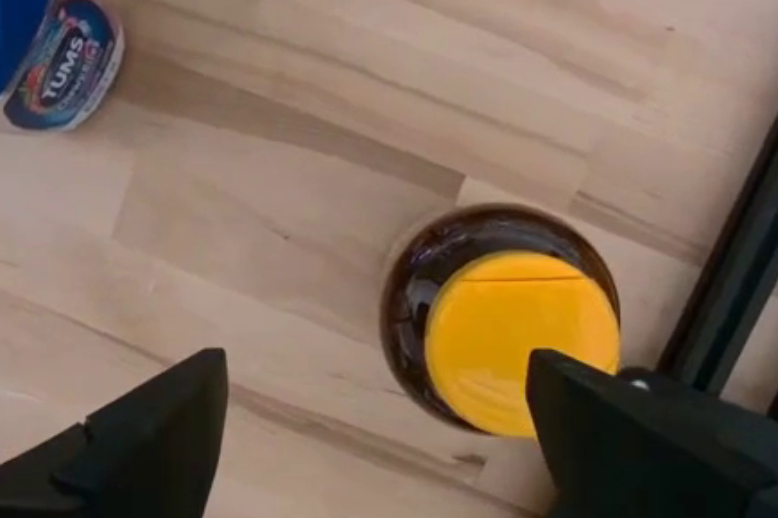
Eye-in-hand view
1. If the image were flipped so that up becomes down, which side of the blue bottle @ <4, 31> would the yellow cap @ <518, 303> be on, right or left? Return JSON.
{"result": "right"}
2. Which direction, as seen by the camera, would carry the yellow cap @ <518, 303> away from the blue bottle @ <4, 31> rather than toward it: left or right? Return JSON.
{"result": "right"}
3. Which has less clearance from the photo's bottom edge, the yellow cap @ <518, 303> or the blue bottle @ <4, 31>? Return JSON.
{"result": "the yellow cap"}
